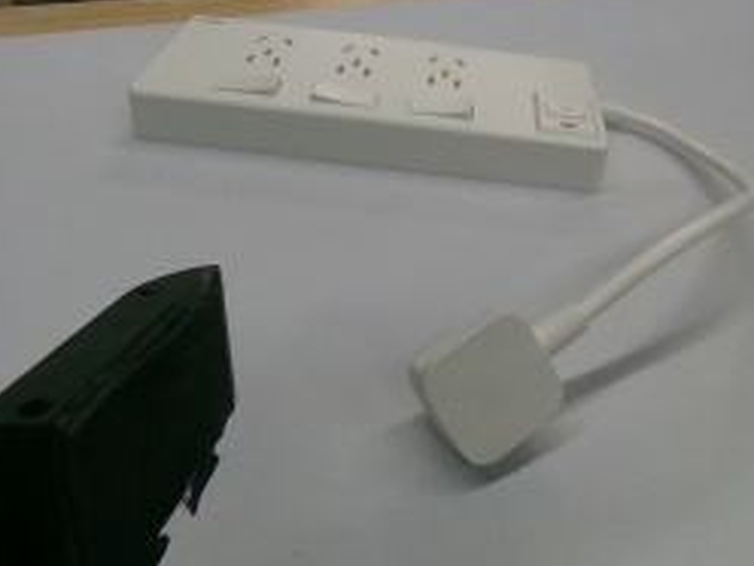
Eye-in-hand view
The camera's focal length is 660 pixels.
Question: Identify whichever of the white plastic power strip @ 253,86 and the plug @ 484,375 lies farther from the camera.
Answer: the white plastic power strip

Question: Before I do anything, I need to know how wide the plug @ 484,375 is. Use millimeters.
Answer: about 38 millimeters

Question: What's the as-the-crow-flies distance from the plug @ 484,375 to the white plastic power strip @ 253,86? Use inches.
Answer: about 7.1 inches

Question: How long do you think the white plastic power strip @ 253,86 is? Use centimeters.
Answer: about 21.1 centimeters

